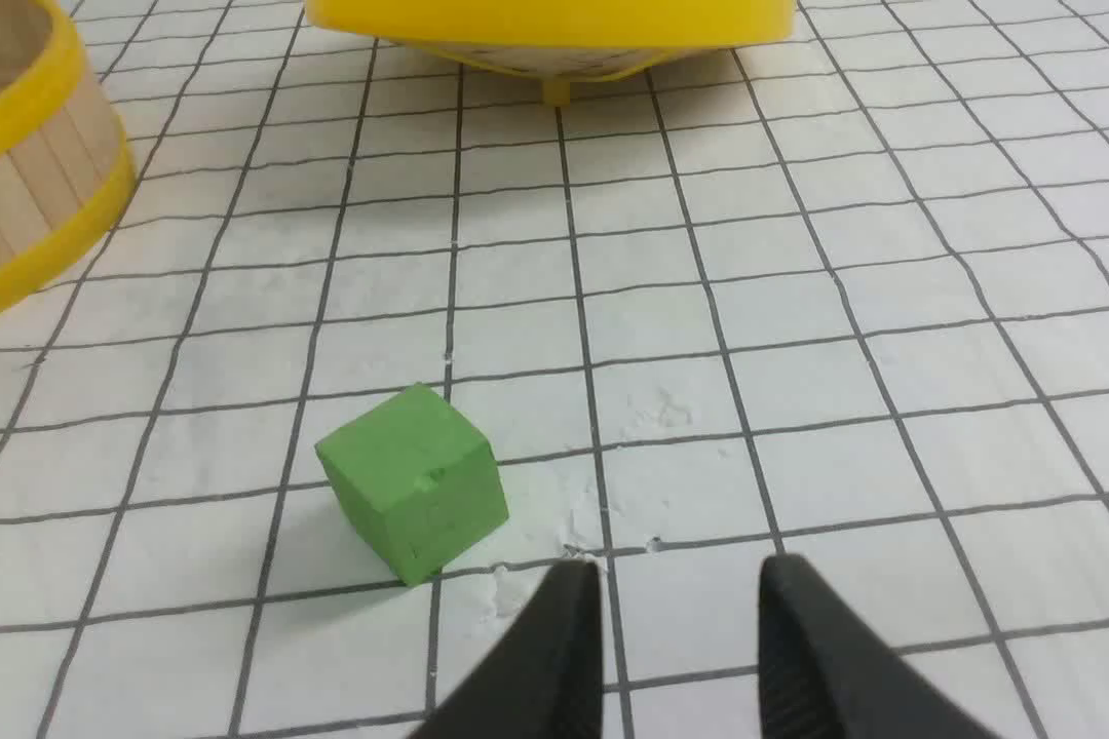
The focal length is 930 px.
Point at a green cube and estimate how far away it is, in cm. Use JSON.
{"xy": [414, 480], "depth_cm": 23.8}
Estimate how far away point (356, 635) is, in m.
0.25
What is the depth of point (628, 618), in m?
0.25
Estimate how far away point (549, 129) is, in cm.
44.1
